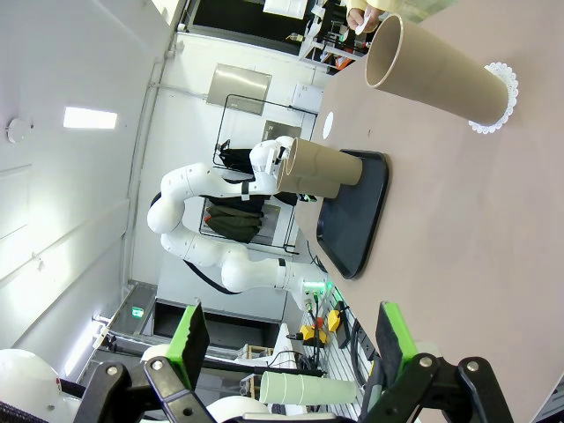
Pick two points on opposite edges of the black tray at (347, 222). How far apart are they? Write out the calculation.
Physical size ≈ 26.5 cm
Opposite edges: (334, 263), (369, 151)
Size in the image = √((369 - 334)² + (263 - 151)²) = 117 px
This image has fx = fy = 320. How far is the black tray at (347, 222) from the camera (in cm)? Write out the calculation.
Distance from the camera = focal length · physical size / size in the image = 320 · 26.5 / 117 = 72.5 cm
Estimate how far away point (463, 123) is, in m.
0.369
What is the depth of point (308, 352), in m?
1.114
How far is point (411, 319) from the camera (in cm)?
41.2
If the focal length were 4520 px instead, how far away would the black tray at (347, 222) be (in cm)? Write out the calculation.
Distance from the camera = focal length · physical size / size in the image = 4520 · 26.5 / 117 = 1023.8 cm
